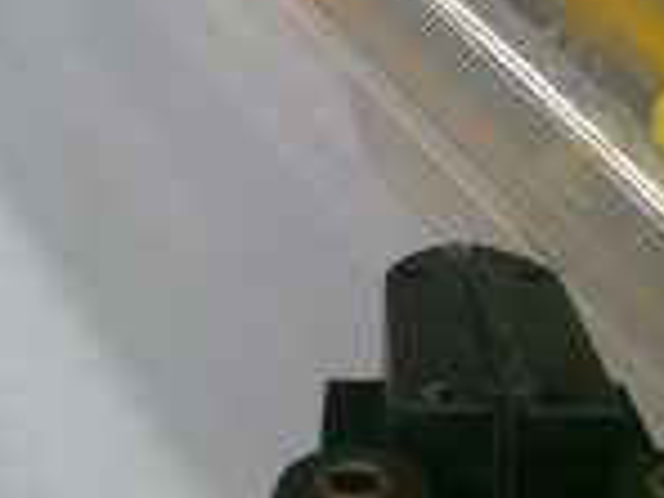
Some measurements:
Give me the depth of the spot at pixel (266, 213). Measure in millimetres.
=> 321
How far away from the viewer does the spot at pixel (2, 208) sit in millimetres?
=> 335
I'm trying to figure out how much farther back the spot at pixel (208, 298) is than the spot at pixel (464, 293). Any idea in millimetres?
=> 198
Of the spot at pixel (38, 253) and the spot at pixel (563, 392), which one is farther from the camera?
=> spot at pixel (38, 253)
